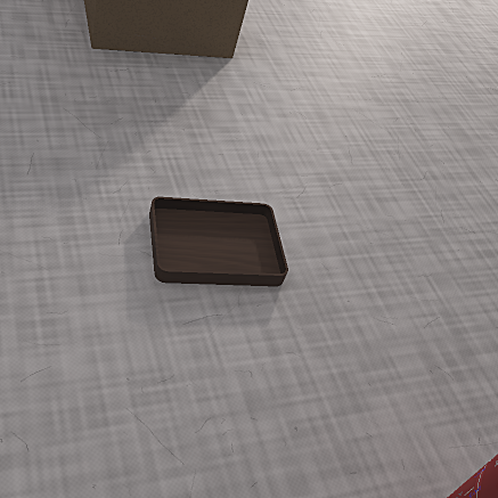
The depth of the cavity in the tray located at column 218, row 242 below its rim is 0.9 centimeters.
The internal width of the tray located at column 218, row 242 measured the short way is 6.0 centimeters.
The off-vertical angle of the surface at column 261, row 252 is 90°.
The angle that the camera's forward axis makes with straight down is 44°.
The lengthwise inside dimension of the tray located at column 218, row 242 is 8.0 centimeters.
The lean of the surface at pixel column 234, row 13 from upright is 0°.
